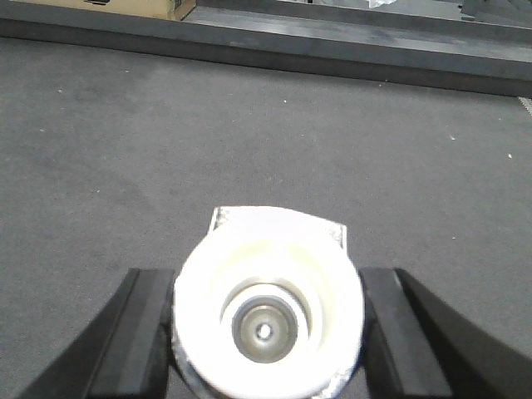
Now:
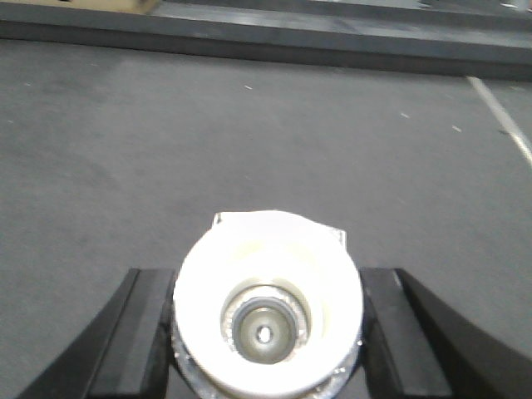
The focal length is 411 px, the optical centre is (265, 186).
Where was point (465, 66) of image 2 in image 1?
[517, 85]
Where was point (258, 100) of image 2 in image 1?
[296, 115]
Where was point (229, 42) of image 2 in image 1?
[265, 52]
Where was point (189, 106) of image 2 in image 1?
[223, 120]
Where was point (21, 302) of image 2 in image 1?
[48, 335]
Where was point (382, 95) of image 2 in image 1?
[426, 114]
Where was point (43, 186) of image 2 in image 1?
[73, 203]
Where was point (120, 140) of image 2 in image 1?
[152, 155]
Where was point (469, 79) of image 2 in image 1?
[521, 100]
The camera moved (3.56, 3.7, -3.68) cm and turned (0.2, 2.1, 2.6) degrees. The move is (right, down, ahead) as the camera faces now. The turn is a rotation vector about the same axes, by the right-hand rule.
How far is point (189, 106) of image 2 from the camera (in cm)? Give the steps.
In image 1: (223, 120)
Lens distortion: small
Without the rotation = (223, 120) rotated by (-0.2, -2.1, -2.6) degrees = (205, 123)
Shift in y = 123 - 106 = 17 px
Pixels from centre = 123 - 186 = -63 px
Depth = (focal length × move down - pixels from centre × move ahead) / shift = (411 × 3.7 - (-63) × (-3.68)) / 17 = (1520.7 - 231.84) / 17 = 1288.86 / 17 = 75.8 cm
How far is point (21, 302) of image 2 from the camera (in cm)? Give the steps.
In image 1: (48, 335)
Lens distortion: small
Without the rotation = (48, 335) rotated by (-0.2, -2.1, -2.6) degrees = (35, 350)
Shift in y = 350 - 302 = 48 px
Pixels from centre = 350 - 186 = 164 px
Depth = (focal length × move down - pixels from centre × move ahead) / shift = (411 × 3.7 - 164 × (-3.68)) / 48 = (1520.7 - (-603.52)) / 48 = 2124.22 / 48 = 44.3 cm
